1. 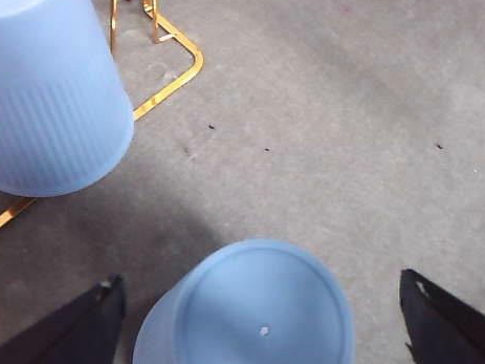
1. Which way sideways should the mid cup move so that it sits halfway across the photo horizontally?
right
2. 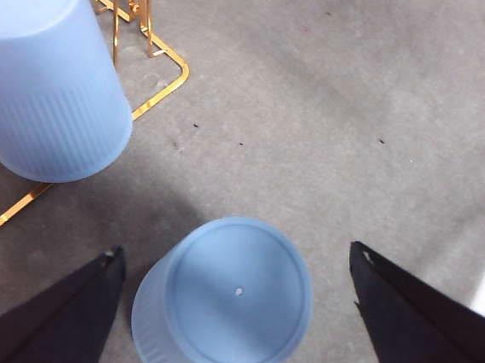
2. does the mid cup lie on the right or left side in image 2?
left
